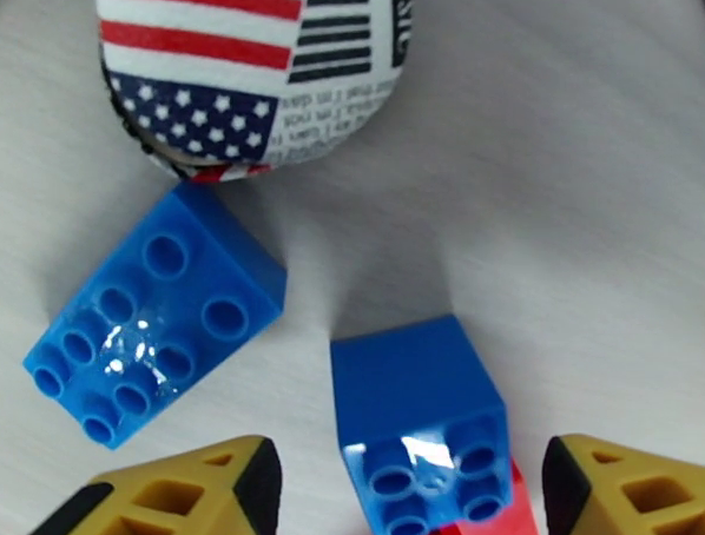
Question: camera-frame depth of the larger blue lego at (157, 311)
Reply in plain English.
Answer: I'd estimate 87mm.

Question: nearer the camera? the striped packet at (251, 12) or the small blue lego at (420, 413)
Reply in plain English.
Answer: That would be the striped packet.

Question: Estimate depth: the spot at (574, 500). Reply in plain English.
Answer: Somewhere near 74mm.

